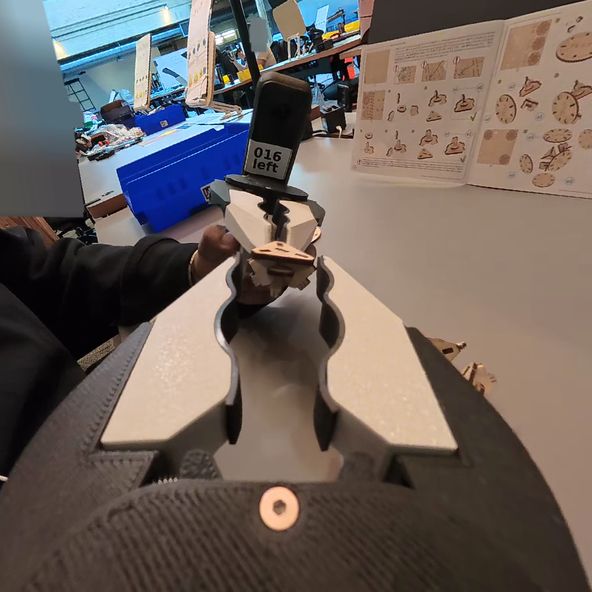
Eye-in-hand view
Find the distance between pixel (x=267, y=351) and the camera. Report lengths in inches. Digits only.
11.4
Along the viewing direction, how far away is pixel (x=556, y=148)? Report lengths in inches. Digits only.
13.5
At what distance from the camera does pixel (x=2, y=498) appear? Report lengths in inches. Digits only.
2.1
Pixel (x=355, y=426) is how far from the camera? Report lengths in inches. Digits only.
2.7
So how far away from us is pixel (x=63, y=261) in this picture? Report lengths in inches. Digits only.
15.3
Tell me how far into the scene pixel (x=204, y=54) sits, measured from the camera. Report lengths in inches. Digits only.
46.6
